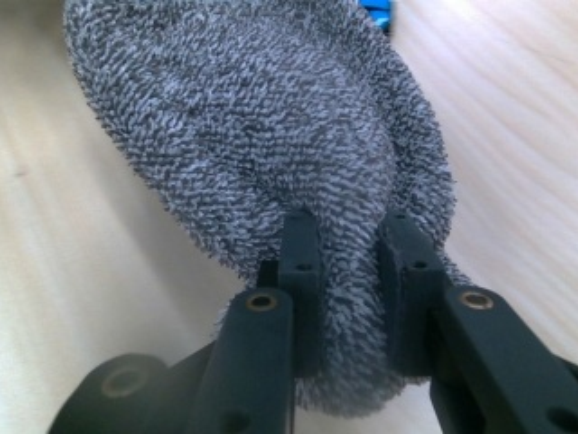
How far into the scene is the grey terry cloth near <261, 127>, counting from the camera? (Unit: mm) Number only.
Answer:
96
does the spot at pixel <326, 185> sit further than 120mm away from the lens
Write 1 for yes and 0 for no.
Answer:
0
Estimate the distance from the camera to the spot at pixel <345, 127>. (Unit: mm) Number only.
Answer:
98
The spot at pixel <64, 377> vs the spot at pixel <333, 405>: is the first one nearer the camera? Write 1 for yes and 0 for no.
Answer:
0
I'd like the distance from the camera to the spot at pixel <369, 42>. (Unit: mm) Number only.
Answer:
136
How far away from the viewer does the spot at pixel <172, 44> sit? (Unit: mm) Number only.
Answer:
104
